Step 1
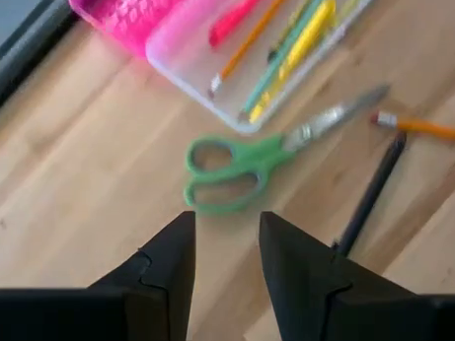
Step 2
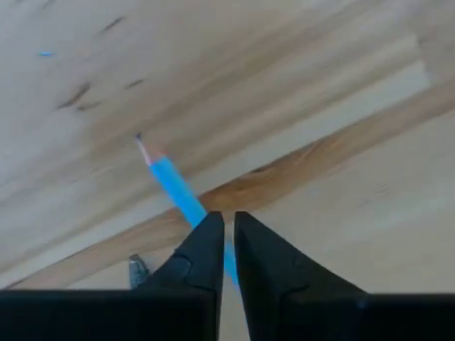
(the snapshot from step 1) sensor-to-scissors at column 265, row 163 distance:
270 mm.
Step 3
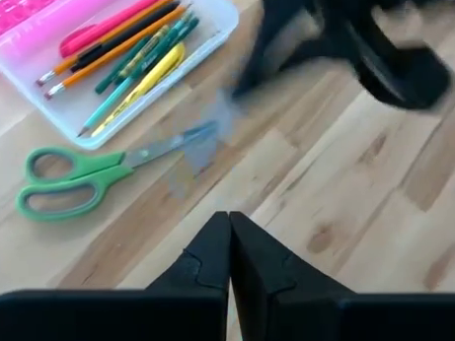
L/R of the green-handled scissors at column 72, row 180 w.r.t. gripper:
Left.
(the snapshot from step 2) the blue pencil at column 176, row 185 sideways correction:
19 mm left.
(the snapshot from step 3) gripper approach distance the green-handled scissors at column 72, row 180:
166 mm.
